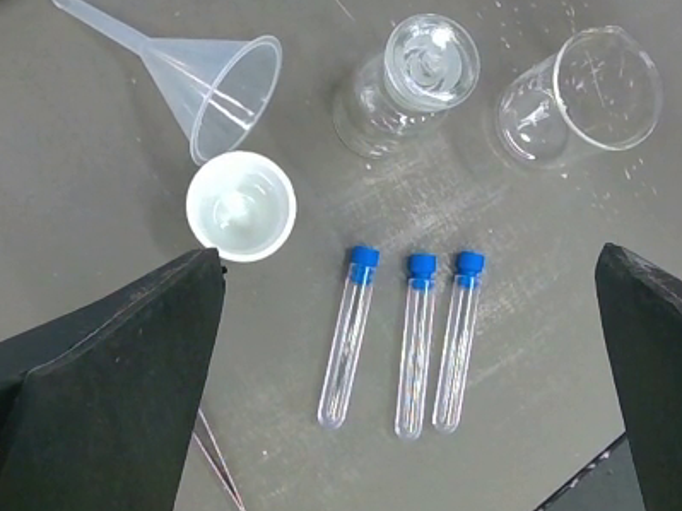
Direction check: does moving the funnel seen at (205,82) to the blue-capped test tube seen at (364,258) mean going left or right in the image?
right
If the fingertips moved straight toward the small white cup and could travel 30 centimetres, would they fall short of it?
No.
If the funnel is your reference, is the blue-capped test tube up or down in this image?
down
